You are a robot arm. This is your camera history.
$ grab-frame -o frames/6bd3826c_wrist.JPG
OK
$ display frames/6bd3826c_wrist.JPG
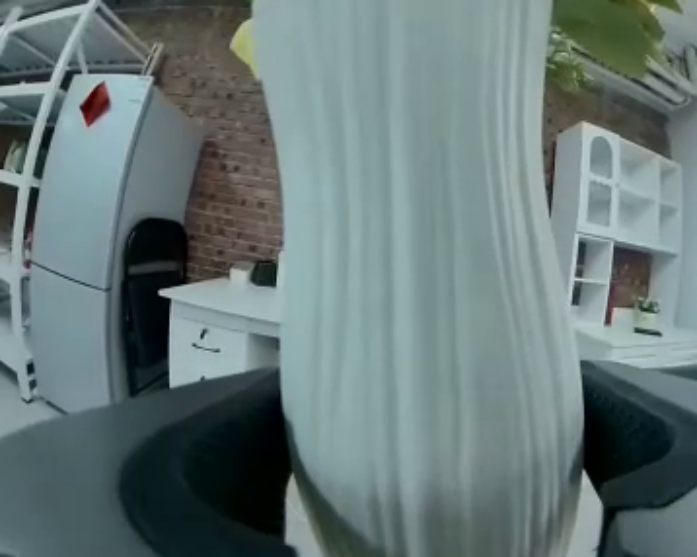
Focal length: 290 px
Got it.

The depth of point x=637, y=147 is 1.1 m.
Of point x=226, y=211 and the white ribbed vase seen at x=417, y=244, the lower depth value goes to the white ribbed vase seen at x=417, y=244.
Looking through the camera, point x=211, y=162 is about 1.7 m away.
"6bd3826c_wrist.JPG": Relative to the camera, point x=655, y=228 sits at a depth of 1.2 m.
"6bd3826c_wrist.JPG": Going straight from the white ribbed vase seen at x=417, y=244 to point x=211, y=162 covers 1.9 m.
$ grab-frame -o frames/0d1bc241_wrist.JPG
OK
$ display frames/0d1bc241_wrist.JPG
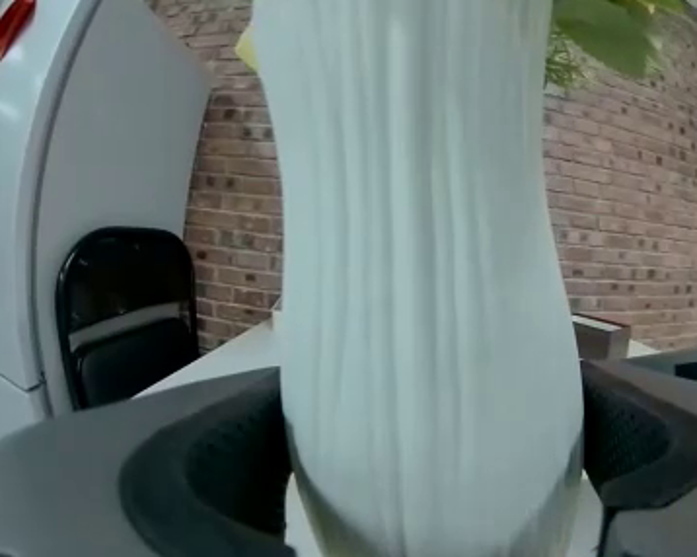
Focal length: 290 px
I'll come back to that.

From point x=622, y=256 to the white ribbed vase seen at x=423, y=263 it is 1.2 m.
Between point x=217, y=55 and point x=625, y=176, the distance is 1.7 m.
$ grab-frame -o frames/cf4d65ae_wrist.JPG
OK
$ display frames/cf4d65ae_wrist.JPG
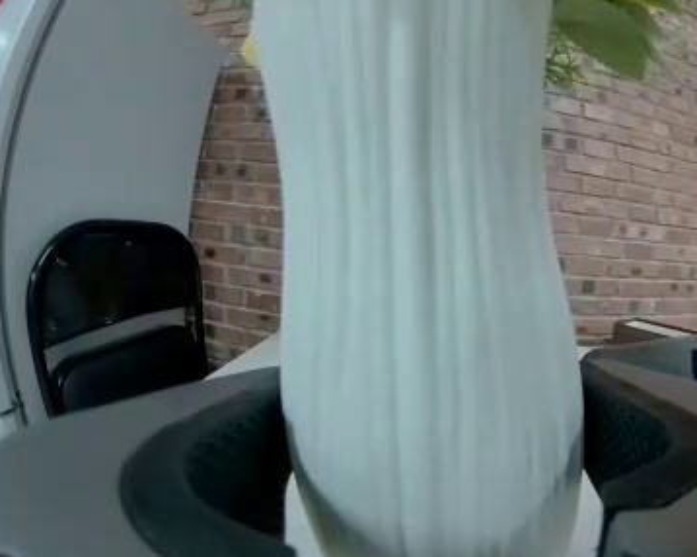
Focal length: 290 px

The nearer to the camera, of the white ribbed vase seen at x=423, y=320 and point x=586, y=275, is the white ribbed vase seen at x=423, y=320.
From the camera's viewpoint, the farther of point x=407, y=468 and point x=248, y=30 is point x=248, y=30.
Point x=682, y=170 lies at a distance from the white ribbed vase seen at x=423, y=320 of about 1.2 m.
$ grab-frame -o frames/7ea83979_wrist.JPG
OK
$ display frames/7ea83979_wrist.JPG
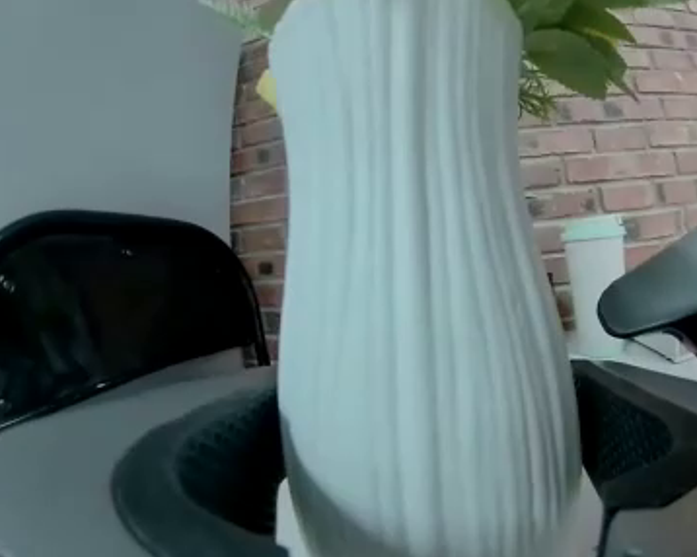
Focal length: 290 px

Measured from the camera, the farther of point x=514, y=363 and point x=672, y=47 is point x=672, y=47.
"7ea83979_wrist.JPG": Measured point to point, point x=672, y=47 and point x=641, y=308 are 0.8 m apart.
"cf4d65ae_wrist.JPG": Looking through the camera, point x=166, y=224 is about 0.7 m away.
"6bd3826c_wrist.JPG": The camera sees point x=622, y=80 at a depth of 1.2 m.
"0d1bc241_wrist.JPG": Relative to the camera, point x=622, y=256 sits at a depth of 0.8 m.
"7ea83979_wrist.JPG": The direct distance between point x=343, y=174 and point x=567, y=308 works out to 0.5 m.
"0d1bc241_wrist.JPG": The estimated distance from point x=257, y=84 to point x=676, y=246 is 1.8 m.
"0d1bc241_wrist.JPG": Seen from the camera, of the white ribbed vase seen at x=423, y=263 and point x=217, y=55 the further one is point x=217, y=55.
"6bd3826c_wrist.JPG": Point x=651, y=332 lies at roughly 1.1 m from the camera.
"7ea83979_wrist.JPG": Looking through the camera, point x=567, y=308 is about 0.4 m away.
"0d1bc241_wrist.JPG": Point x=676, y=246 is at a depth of 0.7 m.
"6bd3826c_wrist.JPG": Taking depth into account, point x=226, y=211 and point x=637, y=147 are 2.6 m apart.
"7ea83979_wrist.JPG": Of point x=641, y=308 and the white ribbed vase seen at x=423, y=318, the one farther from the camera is point x=641, y=308.
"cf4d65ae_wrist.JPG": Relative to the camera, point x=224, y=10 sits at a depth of 0.8 m.
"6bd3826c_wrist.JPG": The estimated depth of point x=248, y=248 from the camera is 1.7 m.
